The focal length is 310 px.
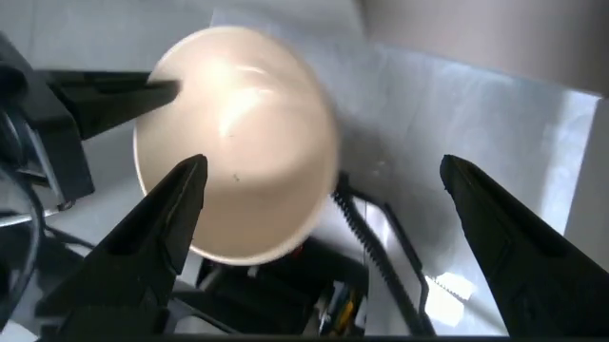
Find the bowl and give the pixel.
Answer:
(238, 162)

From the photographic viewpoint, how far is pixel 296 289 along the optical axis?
22.08 inches

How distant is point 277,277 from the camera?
575 millimetres
